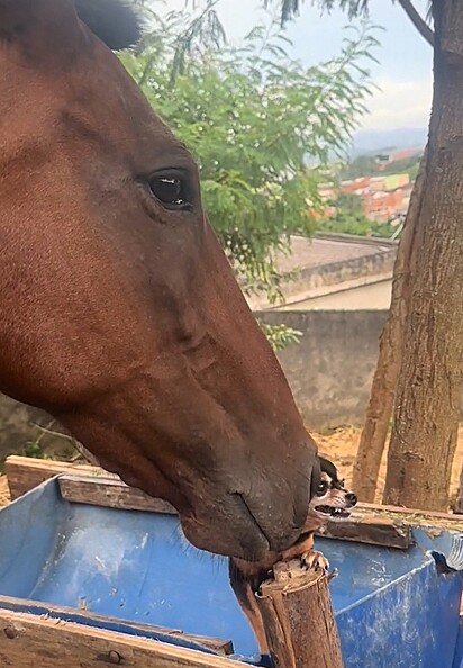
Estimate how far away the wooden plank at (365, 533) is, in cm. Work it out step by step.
Endpoints: (321, 528), (414, 542)
True span ≈ 26.8 cm
Span in the image = √((414 − 321)² + (542 − 528)²) = 94 px
Focal length ≈ 870 px
Depth = focal length × true span / span in the image = 870 × 26.8 / 94 = 248.0 cm
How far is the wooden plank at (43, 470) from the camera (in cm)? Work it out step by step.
Endpoints: (10, 497), (108, 473)
True span ≈ 38.4 cm
Span in the image = √((108 − 10)² + (497 − 473)²) = 101 px
Depth = focal length × true span / span in the image = 870 × 38.4 / 101 = 330.8 cm
